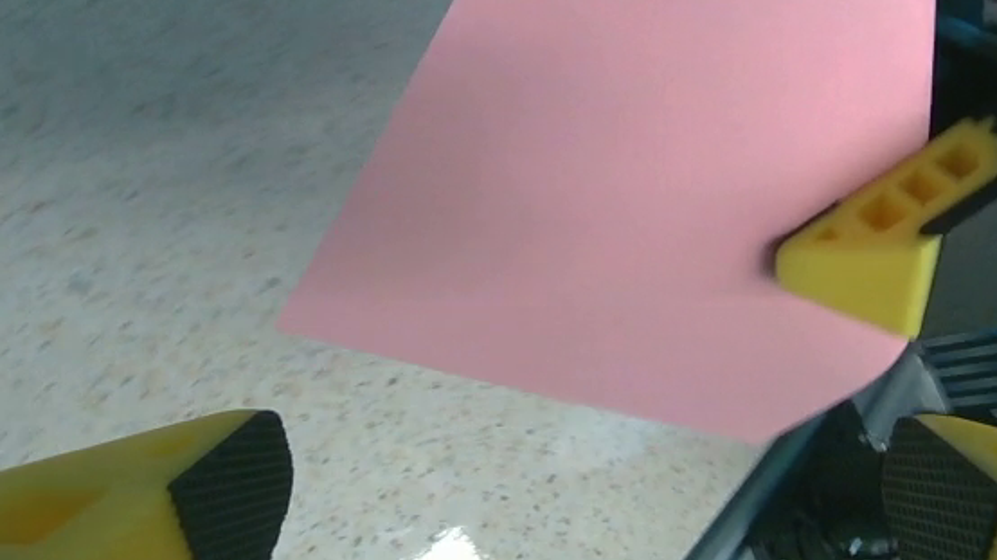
fingertip-to-pink paper at (x=677, y=56) distance - 8 cm
